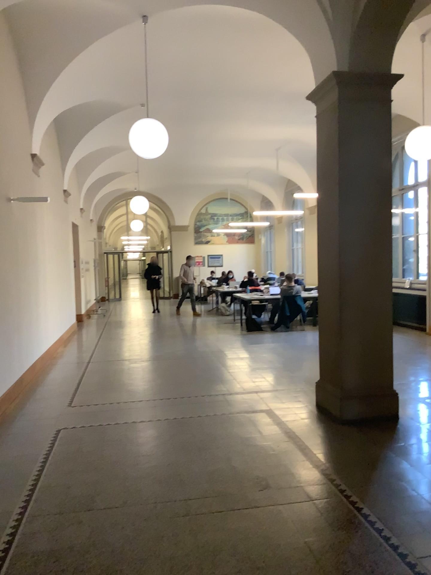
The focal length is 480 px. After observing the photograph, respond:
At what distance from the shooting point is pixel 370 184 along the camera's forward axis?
176 inches

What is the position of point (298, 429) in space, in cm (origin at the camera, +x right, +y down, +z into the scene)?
(77, 135, 435)

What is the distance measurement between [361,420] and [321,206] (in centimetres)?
213

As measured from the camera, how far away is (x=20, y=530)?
2814 millimetres

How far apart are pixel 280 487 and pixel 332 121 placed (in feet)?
10.9

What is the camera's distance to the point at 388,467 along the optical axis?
11.5ft

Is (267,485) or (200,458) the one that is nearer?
(267,485)

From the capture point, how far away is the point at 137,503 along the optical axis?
3.08 meters

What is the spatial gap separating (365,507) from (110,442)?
2176mm

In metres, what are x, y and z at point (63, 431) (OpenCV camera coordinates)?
(-1.41, 1.39, 4.41)

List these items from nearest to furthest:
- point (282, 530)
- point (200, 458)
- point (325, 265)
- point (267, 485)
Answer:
point (282, 530) → point (267, 485) → point (200, 458) → point (325, 265)

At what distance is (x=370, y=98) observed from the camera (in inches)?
176

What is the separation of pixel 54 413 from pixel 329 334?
2961 millimetres

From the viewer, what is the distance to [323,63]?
15.7 ft

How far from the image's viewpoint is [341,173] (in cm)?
455

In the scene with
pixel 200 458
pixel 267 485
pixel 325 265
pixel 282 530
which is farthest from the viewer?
pixel 325 265

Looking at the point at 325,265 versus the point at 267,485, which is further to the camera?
the point at 325,265

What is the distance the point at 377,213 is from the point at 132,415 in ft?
10.2

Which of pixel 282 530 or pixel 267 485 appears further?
pixel 267 485

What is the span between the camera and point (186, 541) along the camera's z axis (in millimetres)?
2646

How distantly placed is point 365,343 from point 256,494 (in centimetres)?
202

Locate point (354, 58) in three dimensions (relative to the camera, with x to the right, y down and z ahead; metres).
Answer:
(1.31, -2.08, 4.45)

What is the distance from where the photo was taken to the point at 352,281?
15.0 ft
